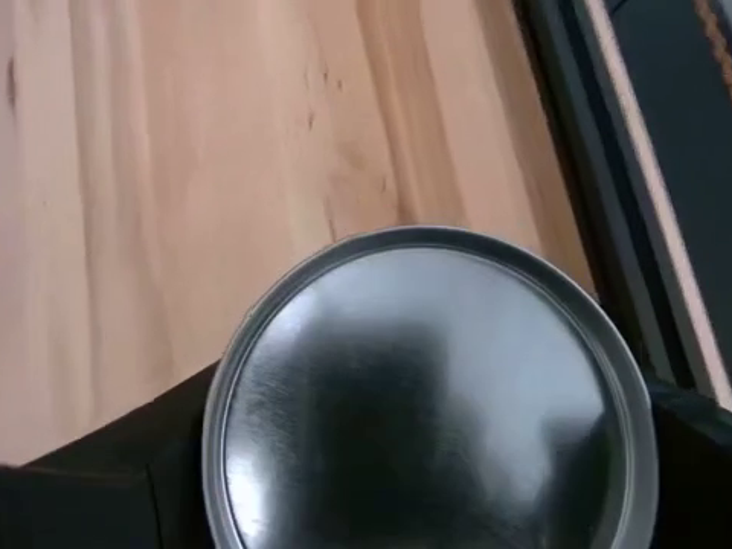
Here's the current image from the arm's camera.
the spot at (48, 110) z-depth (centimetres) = 19
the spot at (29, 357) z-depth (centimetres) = 17
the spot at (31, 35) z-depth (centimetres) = 20
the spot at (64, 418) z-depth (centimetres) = 17
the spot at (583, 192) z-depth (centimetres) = 20
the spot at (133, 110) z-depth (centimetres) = 20
